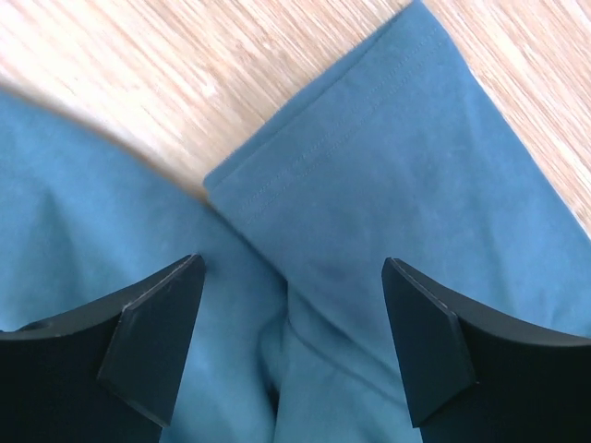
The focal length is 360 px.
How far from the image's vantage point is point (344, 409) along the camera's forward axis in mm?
172

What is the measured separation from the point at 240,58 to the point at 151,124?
0.162ft

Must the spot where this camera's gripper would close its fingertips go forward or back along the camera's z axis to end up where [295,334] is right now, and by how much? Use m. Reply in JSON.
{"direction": "forward", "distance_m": 0.023}

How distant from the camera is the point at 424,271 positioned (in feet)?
0.585

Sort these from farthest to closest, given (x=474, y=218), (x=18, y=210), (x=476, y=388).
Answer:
1. (x=474, y=218)
2. (x=18, y=210)
3. (x=476, y=388)

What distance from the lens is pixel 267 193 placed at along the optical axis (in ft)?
0.539

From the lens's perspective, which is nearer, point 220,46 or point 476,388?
point 476,388

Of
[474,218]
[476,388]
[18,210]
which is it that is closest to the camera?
[476,388]

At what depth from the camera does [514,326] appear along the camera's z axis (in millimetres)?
77

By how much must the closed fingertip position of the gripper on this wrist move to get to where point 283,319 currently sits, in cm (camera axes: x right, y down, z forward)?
(-0.4, 2.9, 2.4)

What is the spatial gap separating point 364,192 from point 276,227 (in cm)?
4.5

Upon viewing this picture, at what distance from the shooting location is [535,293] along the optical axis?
184 millimetres

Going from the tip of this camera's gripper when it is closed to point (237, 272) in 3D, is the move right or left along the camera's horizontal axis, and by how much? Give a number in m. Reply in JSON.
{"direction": "left", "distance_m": 0.024}

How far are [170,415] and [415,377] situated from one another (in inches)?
3.03

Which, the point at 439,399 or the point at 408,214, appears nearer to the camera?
the point at 439,399

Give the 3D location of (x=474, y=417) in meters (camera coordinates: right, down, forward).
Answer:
(0.037, 0.041, 0.074)

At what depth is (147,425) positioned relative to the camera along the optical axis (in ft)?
0.314

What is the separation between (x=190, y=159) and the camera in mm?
165

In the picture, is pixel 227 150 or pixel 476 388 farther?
pixel 227 150

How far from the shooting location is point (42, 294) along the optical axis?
157 mm

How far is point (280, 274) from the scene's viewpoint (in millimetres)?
172

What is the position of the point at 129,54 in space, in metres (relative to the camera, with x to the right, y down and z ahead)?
(-0.073, -0.073, 0.157)

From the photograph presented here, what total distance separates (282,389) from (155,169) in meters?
0.119

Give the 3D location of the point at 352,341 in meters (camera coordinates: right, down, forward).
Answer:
(0.027, 0.058, 0.175)

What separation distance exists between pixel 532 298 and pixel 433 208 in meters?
0.073

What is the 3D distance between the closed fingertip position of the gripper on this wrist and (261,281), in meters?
0.027
